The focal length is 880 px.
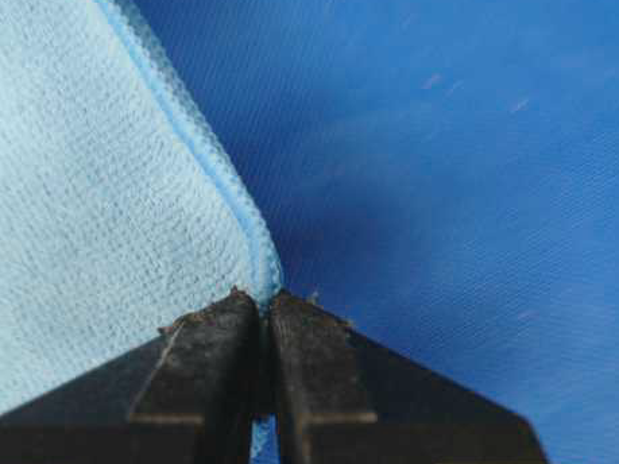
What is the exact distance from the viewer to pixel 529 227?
0.645 feet

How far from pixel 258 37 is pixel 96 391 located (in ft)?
0.390

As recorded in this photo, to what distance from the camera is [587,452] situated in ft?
0.622

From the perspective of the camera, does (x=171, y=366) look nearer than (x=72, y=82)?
Yes

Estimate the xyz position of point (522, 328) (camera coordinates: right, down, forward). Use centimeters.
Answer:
(4.7, 2.1, 19.3)

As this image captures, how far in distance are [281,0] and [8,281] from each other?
0.279ft

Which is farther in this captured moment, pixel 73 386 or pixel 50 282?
pixel 50 282

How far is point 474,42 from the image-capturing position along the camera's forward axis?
202 millimetres

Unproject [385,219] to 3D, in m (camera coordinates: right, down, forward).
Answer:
(0.016, -0.003, 0.192)

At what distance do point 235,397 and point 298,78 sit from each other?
0.323 feet

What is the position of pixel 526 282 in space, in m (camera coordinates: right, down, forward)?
(0.048, 0.011, 0.195)

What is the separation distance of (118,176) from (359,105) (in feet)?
0.187

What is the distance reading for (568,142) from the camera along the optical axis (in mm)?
201

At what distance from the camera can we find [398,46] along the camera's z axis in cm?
19.9

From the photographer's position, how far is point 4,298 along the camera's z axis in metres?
0.169

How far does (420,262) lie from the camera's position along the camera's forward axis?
0.627 ft

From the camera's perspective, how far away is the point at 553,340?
193mm

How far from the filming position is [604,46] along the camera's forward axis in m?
0.206

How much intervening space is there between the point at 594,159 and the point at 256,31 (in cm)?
8.1

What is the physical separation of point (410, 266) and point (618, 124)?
0.194ft
